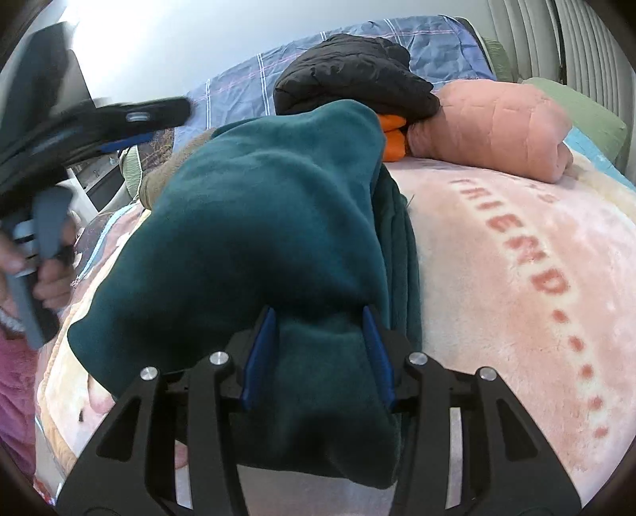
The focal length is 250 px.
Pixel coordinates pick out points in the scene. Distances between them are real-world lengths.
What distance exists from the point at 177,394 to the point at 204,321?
0.144 ft

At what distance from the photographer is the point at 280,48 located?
33.14 inches

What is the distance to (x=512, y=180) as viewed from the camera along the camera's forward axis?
8.85 inches

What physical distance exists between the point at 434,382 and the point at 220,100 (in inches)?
51.85

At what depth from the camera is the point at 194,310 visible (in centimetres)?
10.0

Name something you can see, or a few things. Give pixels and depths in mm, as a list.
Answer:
- teal fleece garment (270,222): 107 mm
- folded pink quilt (496,126): 256 mm
- pink blanket (516,278): 143 mm

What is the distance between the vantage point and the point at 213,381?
0.064 meters

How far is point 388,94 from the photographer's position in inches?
12.21

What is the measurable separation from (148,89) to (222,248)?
174.9cm

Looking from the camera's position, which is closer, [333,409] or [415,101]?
[333,409]

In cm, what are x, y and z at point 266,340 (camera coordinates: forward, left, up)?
(9.4, 2.1, -3.5)

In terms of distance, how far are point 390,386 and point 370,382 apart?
2.8 centimetres

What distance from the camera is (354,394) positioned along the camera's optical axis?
3.50 inches

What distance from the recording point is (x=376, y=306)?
0.116 meters

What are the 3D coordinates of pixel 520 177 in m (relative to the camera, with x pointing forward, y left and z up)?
(0.234, -0.278, 0.106)

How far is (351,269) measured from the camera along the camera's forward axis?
0.383 ft

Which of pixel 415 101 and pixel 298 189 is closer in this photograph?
pixel 298 189

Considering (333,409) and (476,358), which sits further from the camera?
(476,358)
